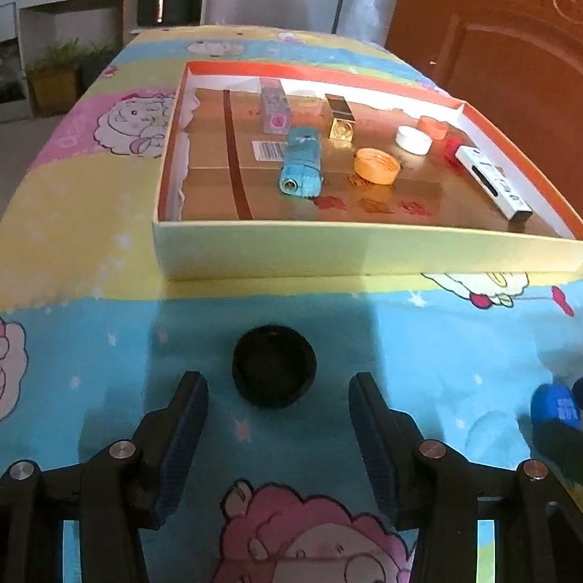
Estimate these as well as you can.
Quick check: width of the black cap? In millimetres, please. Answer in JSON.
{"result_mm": 30}
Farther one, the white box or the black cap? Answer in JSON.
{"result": "white box"}
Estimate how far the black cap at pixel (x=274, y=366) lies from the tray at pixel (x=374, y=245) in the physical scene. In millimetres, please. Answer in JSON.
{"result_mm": 71}
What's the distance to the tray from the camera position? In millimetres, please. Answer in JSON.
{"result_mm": 155}
